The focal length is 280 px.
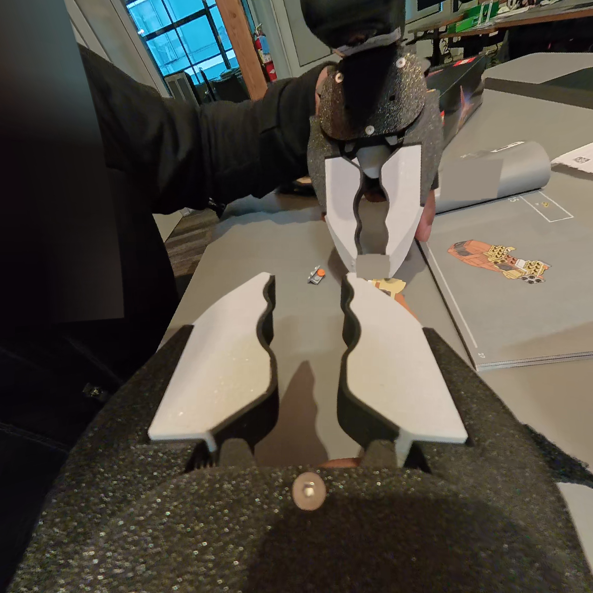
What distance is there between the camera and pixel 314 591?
39mm

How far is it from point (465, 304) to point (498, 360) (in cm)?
4.9

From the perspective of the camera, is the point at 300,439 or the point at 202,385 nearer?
the point at 202,385

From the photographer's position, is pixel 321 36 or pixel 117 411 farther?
pixel 321 36

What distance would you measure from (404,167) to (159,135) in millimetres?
301

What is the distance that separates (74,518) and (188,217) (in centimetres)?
359.5

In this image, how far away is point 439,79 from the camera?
0.448 m

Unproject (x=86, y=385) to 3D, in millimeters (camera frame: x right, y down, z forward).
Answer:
(-158, 68, 221)

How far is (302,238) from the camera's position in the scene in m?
0.359

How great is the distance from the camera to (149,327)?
297mm

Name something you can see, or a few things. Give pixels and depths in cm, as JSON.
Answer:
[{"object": "model", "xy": [509, 264], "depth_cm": 21.4}, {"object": "orange stud", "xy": [321, 272], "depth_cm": 28.1}]

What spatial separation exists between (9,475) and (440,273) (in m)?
0.323

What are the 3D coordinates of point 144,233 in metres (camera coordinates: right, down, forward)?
(-0.169, -0.070, 0.324)

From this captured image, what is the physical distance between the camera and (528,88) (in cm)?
49.9

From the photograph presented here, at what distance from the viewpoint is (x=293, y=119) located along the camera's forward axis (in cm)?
30.5

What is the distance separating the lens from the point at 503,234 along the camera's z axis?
0.242 m

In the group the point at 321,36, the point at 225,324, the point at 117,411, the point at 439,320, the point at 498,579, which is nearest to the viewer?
the point at 498,579

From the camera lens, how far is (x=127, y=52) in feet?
10.139
